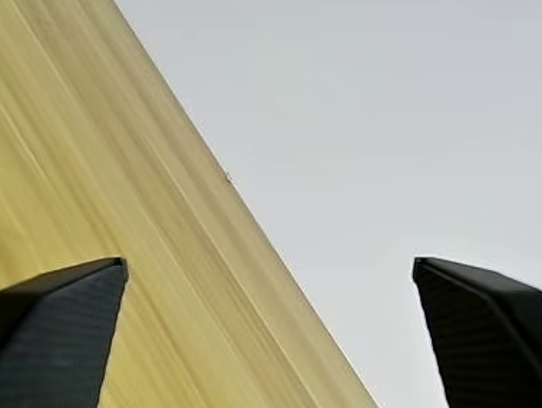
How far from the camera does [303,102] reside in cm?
63.8

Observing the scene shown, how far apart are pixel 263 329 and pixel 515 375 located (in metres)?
0.445

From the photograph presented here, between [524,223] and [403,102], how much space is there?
221mm

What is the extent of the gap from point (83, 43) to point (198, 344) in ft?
1.352

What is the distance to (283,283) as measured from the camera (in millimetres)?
616

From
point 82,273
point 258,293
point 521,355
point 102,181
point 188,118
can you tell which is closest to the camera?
point 521,355

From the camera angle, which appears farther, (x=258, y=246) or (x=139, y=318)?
(x=258, y=246)

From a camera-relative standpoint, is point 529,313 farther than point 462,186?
No

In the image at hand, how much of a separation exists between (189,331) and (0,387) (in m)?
0.325

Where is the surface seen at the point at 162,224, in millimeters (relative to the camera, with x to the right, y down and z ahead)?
(-111, 22, 445)

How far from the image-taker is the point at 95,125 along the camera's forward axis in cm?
45.1

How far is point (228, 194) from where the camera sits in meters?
0.656

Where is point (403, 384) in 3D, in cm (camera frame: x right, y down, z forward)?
(18.6, 25.3, 59.9)

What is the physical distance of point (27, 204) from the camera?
1.000 ft

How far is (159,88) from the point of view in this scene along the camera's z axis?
0.688 meters

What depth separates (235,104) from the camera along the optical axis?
0.672m

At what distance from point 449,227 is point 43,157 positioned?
487mm

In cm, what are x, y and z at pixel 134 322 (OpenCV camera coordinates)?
(-10.2, 8.8, 31.9)

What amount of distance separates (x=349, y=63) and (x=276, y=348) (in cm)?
39.6

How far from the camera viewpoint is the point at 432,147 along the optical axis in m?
0.590

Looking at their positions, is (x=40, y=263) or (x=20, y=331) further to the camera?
(x=40, y=263)

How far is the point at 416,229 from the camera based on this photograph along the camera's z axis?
1.954ft

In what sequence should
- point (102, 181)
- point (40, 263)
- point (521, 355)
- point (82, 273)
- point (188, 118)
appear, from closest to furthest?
point (521, 355) → point (82, 273) → point (40, 263) → point (102, 181) → point (188, 118)
